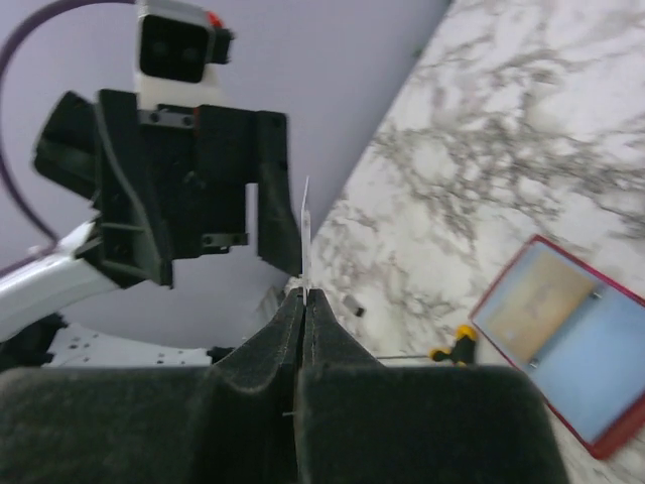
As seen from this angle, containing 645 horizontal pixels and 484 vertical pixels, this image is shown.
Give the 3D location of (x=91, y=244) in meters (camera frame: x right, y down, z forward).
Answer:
(-0.209, 0.000, 0.348)

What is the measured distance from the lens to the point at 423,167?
564 mm

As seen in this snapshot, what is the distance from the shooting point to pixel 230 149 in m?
0.266

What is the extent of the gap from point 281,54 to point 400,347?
534mm

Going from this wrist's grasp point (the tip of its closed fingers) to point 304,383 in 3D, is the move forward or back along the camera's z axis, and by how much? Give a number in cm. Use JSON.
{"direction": "back", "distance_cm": 11.6}

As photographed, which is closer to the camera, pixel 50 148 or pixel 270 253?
pixel 270 253

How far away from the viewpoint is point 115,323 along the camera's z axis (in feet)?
2.654

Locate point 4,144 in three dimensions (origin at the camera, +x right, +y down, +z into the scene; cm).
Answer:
(-51.6, -16.1, 62.6)

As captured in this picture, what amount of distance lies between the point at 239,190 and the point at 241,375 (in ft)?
0.723

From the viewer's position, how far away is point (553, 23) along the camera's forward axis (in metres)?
0.456

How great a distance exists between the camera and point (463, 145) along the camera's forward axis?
1.671 ft

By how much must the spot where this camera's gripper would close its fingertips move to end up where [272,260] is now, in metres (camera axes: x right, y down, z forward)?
(-0.027, -0.010, 0.093)

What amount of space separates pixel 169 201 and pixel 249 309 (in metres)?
0.661

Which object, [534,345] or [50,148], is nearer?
[50,148]

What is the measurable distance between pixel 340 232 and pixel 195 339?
0.431 m

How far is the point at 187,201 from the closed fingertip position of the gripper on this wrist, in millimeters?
145

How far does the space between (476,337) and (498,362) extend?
1.33 inches

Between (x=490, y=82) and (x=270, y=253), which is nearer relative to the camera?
(x=270, y=253)

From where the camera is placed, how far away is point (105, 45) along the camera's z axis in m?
0.612

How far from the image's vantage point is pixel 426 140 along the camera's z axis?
58.6cm

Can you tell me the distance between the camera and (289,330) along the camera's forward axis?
0.328 feet

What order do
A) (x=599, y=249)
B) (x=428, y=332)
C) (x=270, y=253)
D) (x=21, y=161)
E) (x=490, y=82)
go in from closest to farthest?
1. (x=270, y=253)
2. (x=599, y=249)
3. (x=428, y=332)
4. (x=490, y=82)
5. (x=21, y=161)

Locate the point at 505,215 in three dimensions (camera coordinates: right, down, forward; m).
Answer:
(0.187, -0.031, 0.410)

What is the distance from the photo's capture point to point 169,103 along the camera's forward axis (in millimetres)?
252

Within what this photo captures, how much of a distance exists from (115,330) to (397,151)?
2.204 feet

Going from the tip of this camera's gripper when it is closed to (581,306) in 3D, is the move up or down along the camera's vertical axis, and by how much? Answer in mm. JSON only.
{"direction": "down", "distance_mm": 28}

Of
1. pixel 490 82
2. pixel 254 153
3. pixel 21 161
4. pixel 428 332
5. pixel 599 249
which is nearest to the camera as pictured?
pixel 254 153
